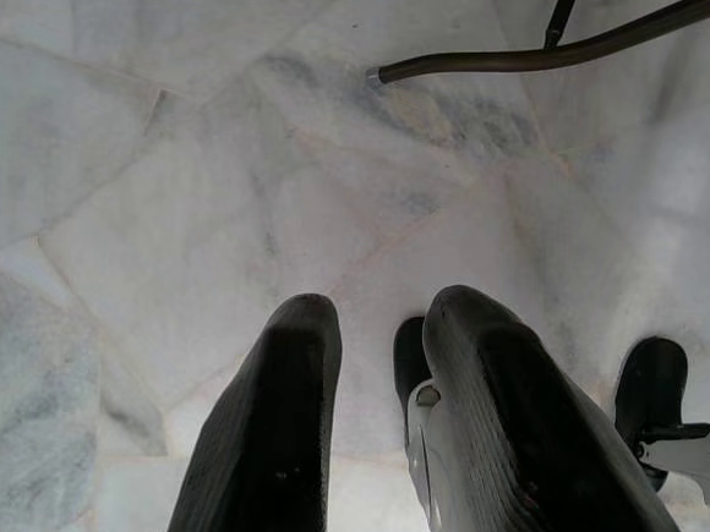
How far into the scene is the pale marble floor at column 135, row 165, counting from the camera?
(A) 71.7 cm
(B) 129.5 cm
(A)
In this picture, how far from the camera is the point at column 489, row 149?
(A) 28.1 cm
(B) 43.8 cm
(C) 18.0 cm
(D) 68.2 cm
(D)
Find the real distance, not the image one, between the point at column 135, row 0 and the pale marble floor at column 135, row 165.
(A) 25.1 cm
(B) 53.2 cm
(A)
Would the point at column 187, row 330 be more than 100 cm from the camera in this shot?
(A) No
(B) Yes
(A)
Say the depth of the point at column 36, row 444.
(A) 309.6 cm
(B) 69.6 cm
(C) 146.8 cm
(B)
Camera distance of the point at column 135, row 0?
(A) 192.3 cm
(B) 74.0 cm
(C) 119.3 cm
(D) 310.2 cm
(B)
